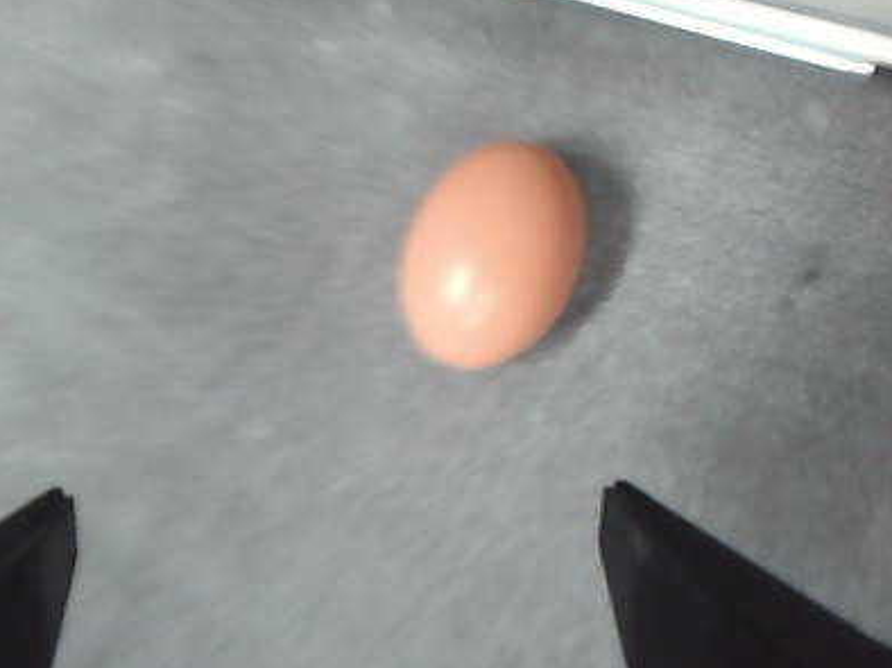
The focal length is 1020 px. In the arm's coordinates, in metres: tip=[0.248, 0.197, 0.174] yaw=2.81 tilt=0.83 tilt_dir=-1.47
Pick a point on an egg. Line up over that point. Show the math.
Egg: at (492, 254)
Going straight down, the gripper lands at: (584, 591)
Error right in the picture ≈ -0.008 m
Error up in the picture ≈ 0.075 m
Picture right, in the arm's axes = (cos(yaw), sin(yaw)) = (cos(2.81), sin(2.81)) = (-0.946, 0.326)
Picture up, in the arm's axes = (-sin(yaw), cos(yaw)) = (-0.326, -0.946)
Move = error right × picture right + error up × picture up = -0.008 × (-0.946, 0.326) + 0.075 × (-0.326, -0.946) = (-0.017, -0.074) m
Target = tip + move = (0.248, 0.197) + (-0.017, -0.074) = (0.231, 0.123) m
Distance to move = √((-0.017)² + (-0.074)²) = 0.076 m
Lined up already (within 0.02 m)? 0.076 ≥ 0.02, so no
